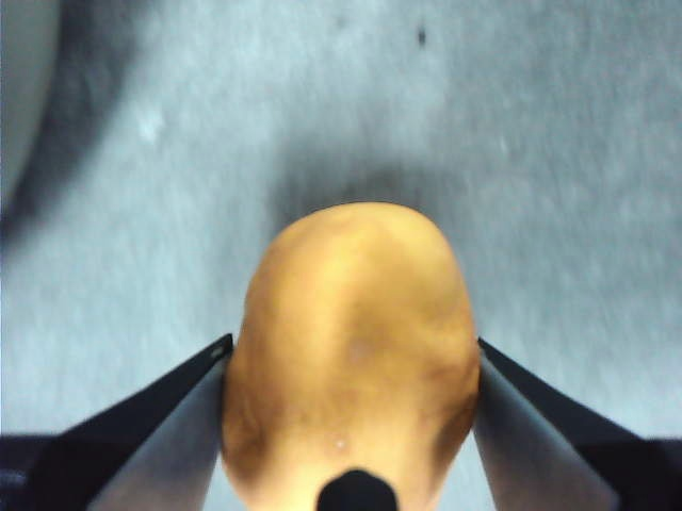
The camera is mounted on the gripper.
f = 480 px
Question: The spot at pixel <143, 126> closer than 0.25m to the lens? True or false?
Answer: true

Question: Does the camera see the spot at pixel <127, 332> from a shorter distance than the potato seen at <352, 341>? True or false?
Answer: false

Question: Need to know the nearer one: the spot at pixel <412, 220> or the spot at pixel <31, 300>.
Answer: the spot at pixel <412, 220>

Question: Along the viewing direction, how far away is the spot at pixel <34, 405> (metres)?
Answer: 0.167m

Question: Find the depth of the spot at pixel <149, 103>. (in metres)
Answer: 0.151m

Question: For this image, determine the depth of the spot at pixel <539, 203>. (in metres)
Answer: 0.146m

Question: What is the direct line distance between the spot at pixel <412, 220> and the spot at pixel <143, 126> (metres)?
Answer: 0.096m

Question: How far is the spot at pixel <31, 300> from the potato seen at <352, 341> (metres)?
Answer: 0.129m

